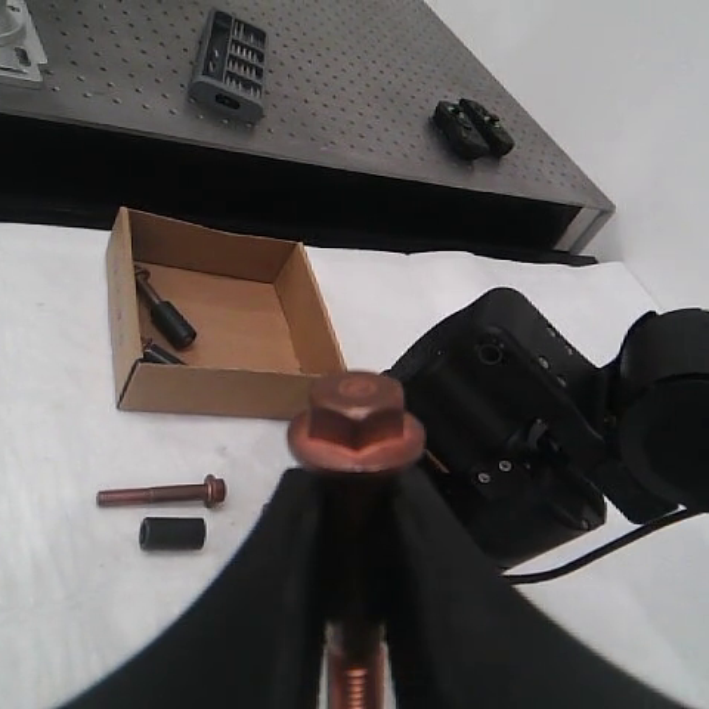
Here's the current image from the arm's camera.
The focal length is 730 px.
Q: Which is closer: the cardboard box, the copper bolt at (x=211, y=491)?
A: The copper bolt
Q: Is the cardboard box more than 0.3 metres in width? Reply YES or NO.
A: NO
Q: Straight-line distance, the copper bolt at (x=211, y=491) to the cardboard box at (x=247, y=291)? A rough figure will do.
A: 0.21 metres
